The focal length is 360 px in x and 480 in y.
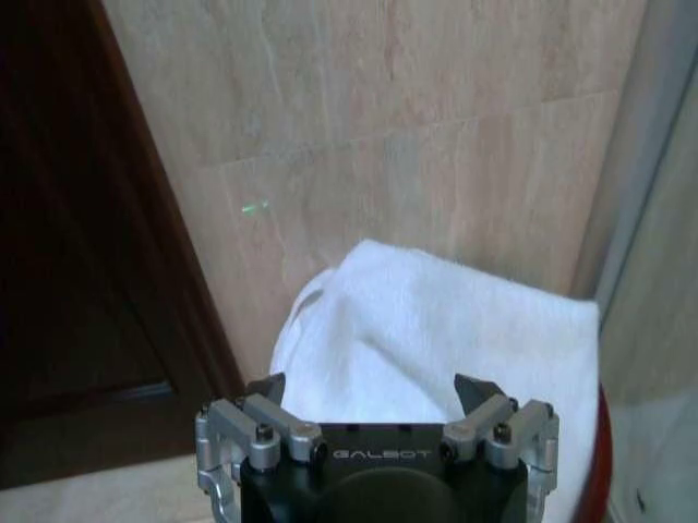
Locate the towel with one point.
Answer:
(436, 337)

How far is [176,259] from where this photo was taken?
0.460 m

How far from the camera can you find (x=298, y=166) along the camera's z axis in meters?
0.418

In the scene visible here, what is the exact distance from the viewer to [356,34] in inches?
13.96

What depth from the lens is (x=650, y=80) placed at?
0.366 metres

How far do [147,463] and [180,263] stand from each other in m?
0.540

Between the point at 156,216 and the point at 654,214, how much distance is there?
23.63 inches

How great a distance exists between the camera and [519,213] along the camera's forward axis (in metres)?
0.462

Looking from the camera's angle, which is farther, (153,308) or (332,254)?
(153,308)

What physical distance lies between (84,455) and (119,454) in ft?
0.248

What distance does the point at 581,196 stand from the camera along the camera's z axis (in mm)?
451

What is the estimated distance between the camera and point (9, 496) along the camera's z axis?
0.817 m

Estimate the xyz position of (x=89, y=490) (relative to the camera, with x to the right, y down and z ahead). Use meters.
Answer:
(-0.603, 0.382, 0.799)

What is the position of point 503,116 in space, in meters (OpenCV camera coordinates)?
(0.169, -0.129, 0.400)

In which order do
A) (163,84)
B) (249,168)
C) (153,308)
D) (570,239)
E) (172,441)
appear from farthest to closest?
(172,441) > (153,308) > (570,239) > (249,168) > (163,84)

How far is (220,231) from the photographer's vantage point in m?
0.459

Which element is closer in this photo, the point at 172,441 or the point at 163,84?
the point at 163,84

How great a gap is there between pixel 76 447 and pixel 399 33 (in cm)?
89.7
